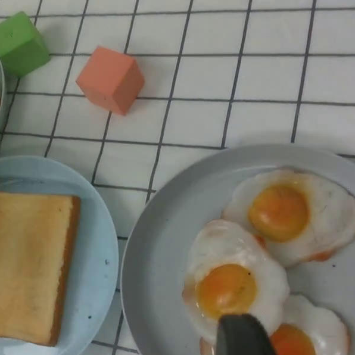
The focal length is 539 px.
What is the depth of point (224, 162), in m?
0.389
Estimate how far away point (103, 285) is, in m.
0.402
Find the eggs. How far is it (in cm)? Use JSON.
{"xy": [227, 286], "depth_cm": 35.2}
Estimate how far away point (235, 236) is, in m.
0.361
